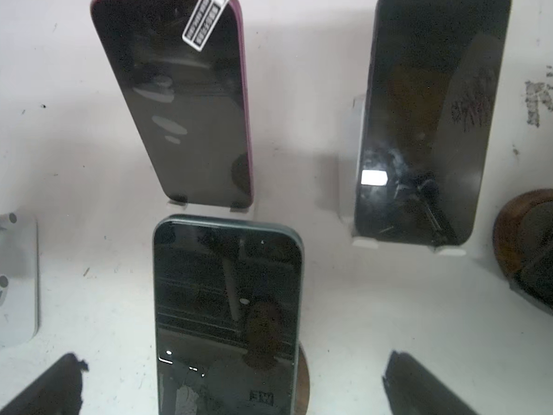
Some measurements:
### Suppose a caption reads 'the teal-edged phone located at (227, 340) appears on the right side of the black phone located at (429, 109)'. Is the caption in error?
Yes.

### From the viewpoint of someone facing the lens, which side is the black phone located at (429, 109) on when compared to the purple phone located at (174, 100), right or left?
Left.

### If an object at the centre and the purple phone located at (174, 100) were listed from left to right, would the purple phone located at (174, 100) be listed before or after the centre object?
Before.

